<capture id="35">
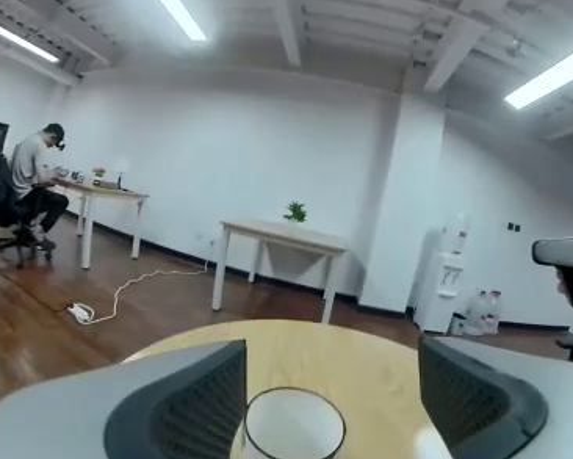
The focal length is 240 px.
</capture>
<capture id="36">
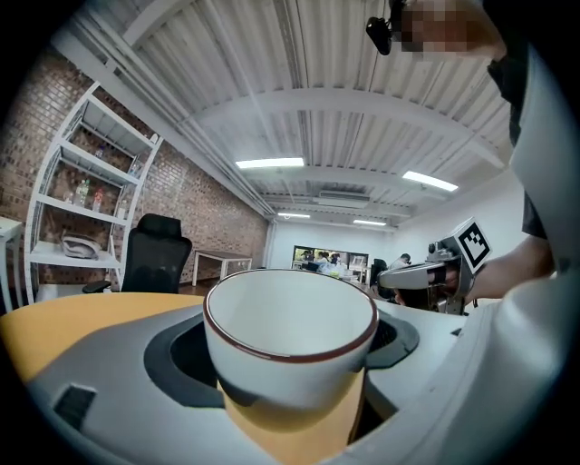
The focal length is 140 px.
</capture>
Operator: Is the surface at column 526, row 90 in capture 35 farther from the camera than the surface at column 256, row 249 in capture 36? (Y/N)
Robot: N
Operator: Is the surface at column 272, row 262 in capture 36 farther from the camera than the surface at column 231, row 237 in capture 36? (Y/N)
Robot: Y
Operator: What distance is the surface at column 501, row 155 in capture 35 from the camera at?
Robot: 2.21 m
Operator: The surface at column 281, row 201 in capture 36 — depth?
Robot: 4.73 m
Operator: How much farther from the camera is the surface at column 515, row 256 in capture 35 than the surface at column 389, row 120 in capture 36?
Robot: 0.86 m
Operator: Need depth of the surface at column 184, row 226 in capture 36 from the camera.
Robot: 2.22 m
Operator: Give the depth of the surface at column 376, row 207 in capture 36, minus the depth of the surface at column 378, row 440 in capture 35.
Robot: 3.95 m
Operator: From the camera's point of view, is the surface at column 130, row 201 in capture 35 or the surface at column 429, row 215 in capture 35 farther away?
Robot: The surface at column 130, row 201 in capture 35
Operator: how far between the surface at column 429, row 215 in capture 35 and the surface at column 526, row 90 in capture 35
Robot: 1.69 m
